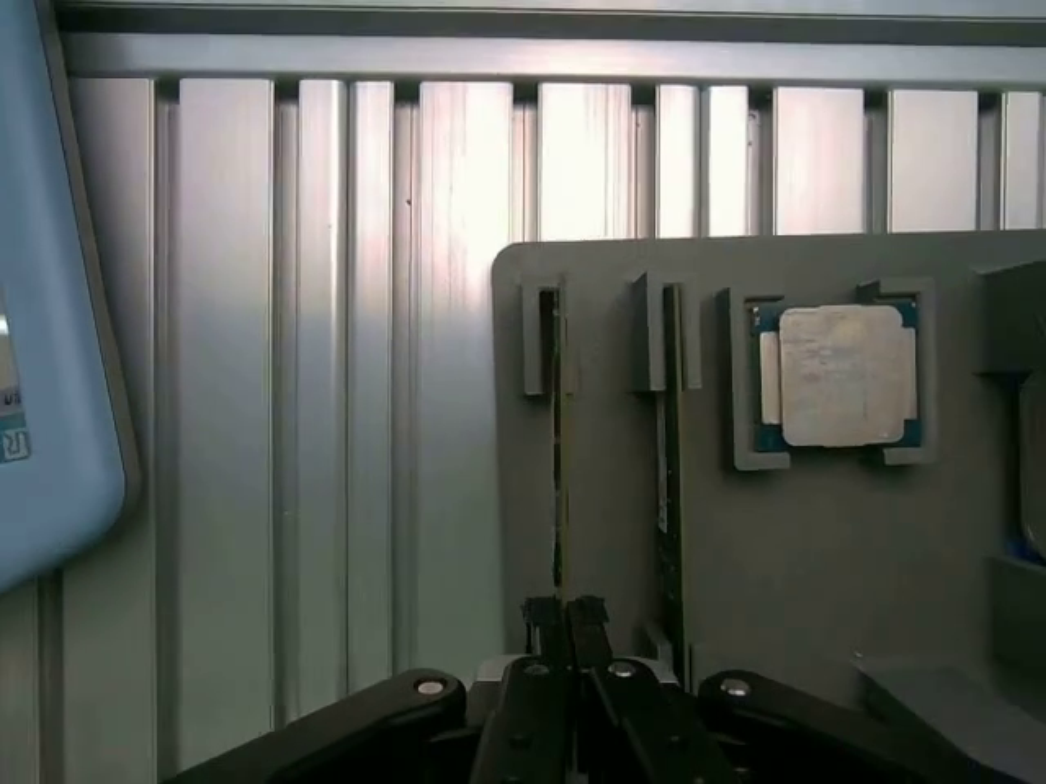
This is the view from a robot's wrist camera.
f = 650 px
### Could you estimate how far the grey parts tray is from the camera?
21.0 centimetres.

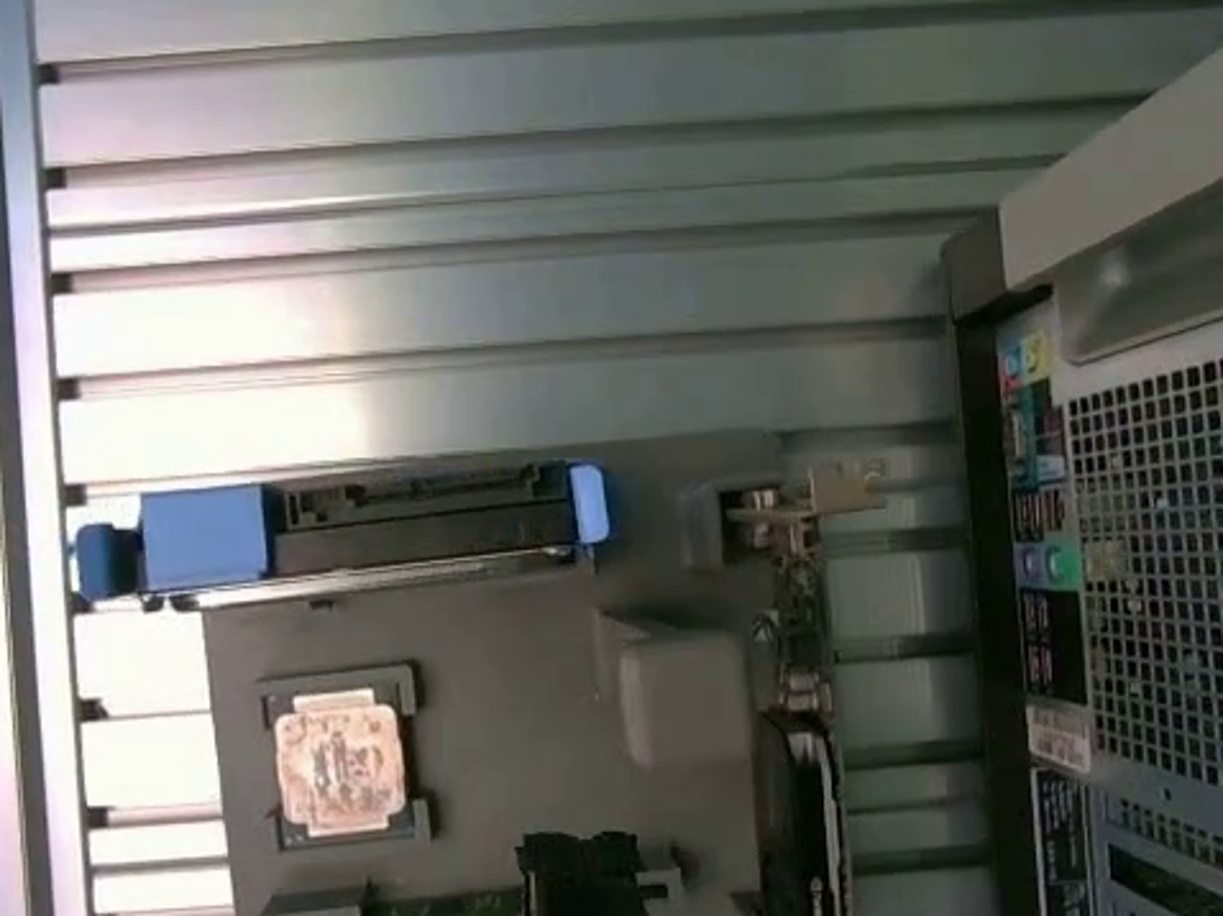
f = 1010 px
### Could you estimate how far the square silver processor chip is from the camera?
34.9 centimetres.

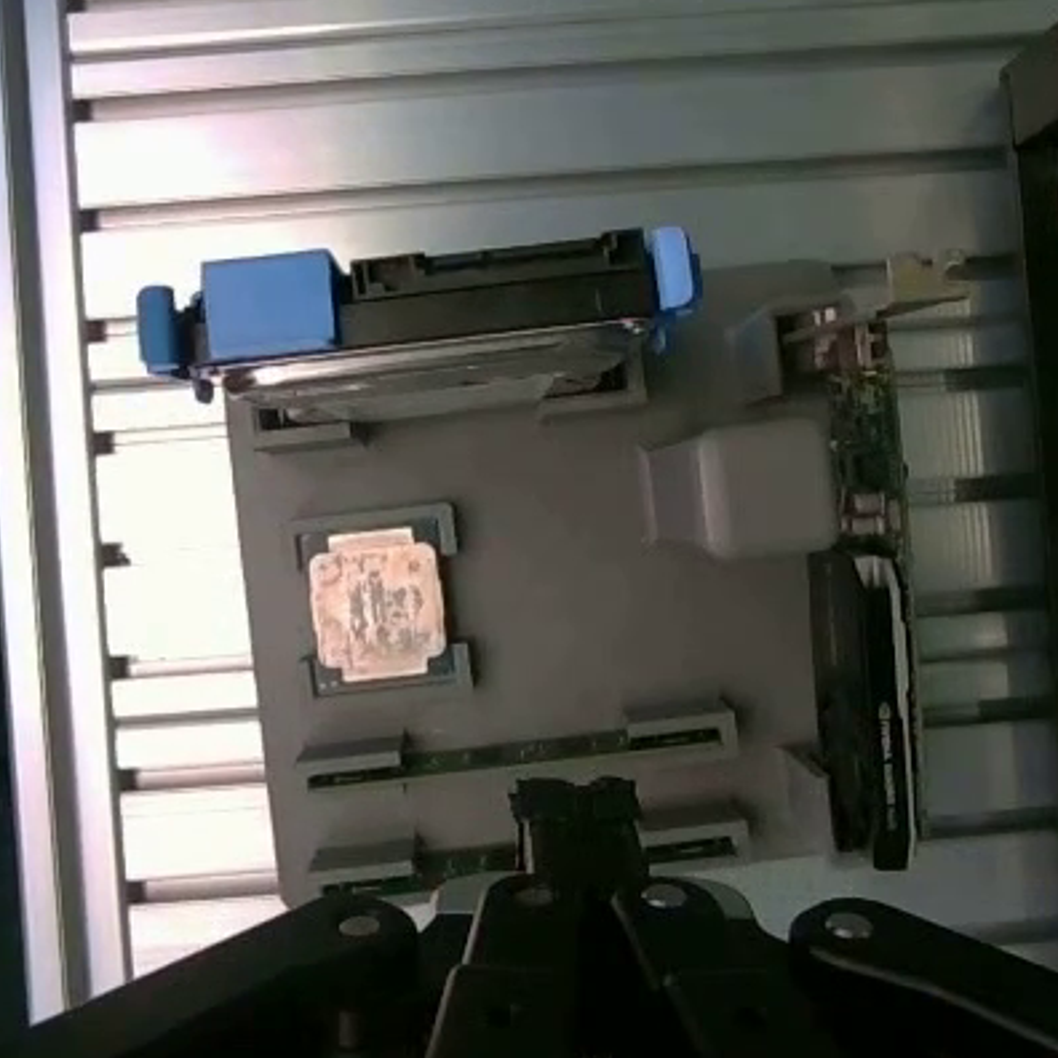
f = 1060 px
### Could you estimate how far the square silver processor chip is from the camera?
34.9 centimetres.

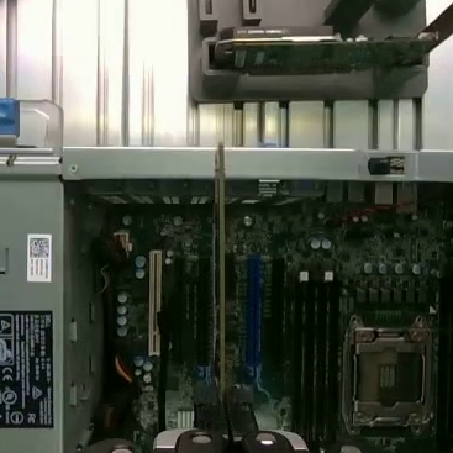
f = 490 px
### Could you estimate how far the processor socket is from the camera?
40.8 centimetres.

